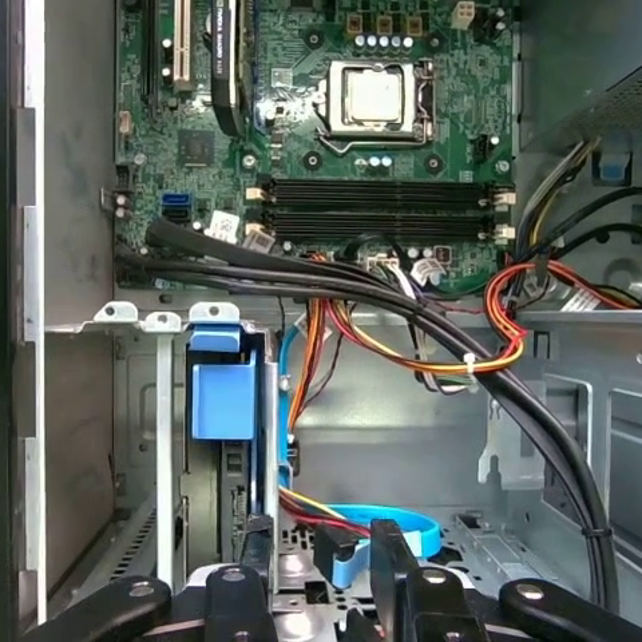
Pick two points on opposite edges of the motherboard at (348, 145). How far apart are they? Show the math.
Physical span ≈ 24.5 cm
Edges: (117, 145), (511, 145)
Span in the image = 511 - 117 = 394 px
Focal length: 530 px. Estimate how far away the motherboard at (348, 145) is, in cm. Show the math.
Distance = focal length × physical span / span in the image = 530 × 24.5 / 394 = 33.0 cm
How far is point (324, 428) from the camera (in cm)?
34.5
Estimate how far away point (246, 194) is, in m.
0.313
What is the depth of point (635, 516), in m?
0.213
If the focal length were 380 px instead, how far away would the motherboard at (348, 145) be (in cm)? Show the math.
Distance = focal length × physical span / span in the image = 380 × 24.5 / 394 = 23.6 cm
